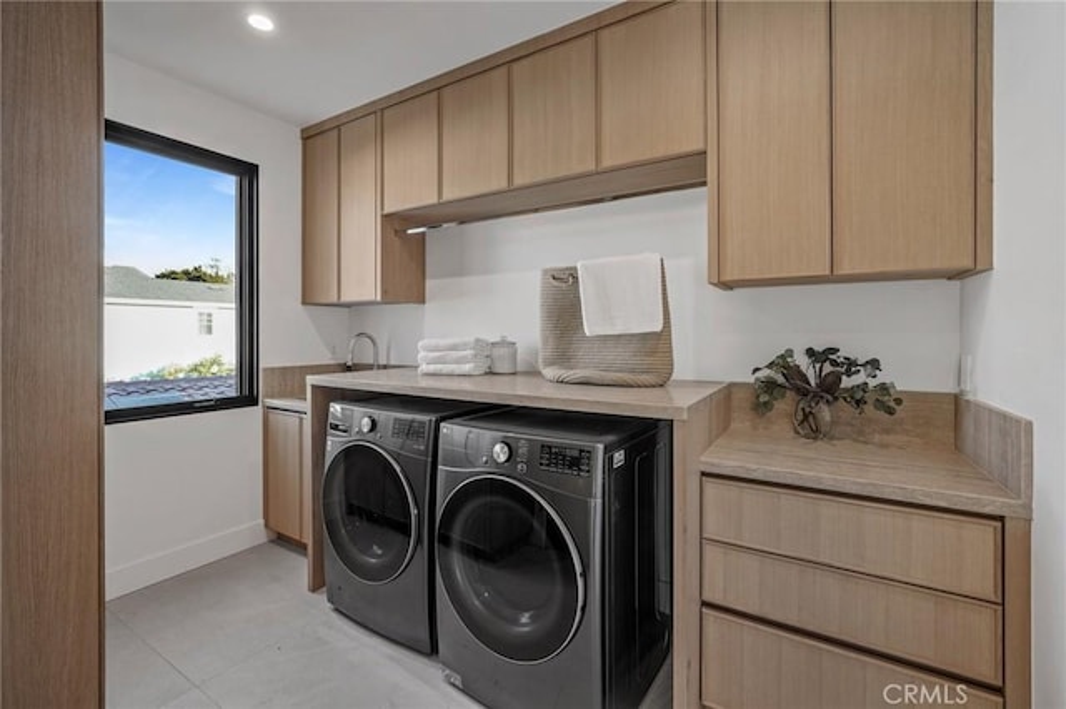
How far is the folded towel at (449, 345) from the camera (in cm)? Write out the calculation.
Edges: (417, 345), (490, 345)
Real span: about 34.4 cm
Apparent span = 490 - 417 = 73 px
Focal length: about 490 px
Distance from the camera = focal length * real span / apparent span = 490 * 34.4 / 73 = 230.9 cm
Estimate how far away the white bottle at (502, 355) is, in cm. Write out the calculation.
Edges: (504, 336), (504, 374)
Real span: about 18.4 cm
Apparent span = 374 - 336 = 38 px
Distance from the camera = focal length * real span / apparent span = 490 * 18.4 / 38 = 237.3 cm
